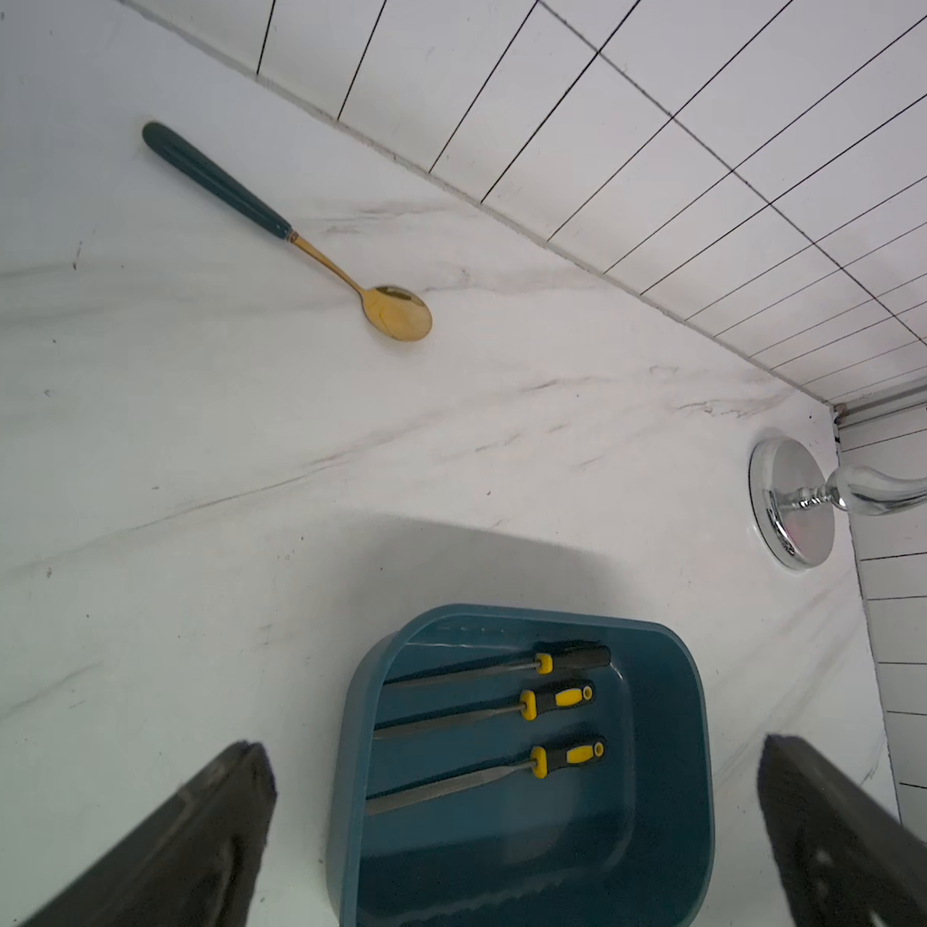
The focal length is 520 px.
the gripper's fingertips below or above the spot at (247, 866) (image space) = above
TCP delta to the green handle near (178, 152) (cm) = left by 18.6 / up by 10.4 / forward by 28.4
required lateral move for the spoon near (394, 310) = left
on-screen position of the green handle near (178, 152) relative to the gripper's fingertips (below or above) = above
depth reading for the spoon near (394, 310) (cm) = 35.9
